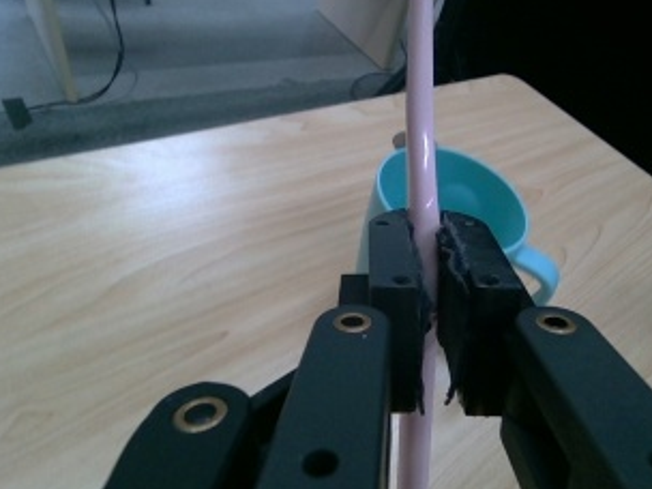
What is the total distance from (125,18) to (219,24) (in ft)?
1.142

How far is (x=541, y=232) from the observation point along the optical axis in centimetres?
40.4

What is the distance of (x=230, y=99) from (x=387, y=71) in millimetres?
742

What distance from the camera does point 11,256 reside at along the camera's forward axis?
0.300 m

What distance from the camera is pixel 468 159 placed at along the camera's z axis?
271 millimetres

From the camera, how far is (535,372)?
0.063 meters

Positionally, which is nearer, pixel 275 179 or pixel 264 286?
pixel 264 286

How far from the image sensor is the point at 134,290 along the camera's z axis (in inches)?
11.71

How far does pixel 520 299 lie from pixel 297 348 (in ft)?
0.742

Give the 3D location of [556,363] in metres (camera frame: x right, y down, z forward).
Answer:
(0.032, 0.016, 0.060)

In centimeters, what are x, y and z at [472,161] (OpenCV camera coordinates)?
(8.8, -4.9, 27.1)

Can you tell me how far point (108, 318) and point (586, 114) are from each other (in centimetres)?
117.4

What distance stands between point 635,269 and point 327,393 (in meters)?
0.437

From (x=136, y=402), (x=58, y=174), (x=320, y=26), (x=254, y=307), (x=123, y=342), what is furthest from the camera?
(x=320, y=26)

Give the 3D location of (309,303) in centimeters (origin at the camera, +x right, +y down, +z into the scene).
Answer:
(-1.0, 3.9, 31.2)

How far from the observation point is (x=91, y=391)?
25.3 cm

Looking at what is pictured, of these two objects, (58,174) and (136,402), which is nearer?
(136,402)

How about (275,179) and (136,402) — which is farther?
(275,179)

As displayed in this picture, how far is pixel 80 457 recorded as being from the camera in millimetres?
232

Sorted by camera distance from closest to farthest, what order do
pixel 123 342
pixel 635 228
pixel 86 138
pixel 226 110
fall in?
pixel 123 342, pixel 635 228, pixel 86 138, pixel 226 110

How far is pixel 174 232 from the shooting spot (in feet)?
1.096

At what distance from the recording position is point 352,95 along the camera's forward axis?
5.939 ft

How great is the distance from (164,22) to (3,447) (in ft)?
6.522
